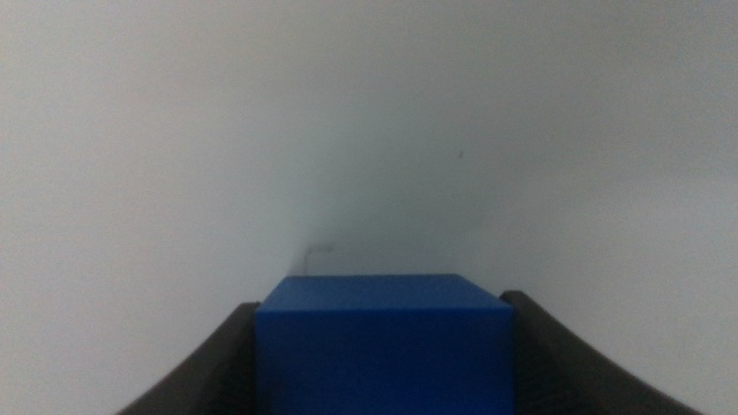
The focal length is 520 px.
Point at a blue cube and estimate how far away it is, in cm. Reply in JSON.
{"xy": [388, 345], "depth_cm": 10.5}
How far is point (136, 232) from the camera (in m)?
0.159
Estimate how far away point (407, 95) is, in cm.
16.4
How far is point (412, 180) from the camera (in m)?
0.163
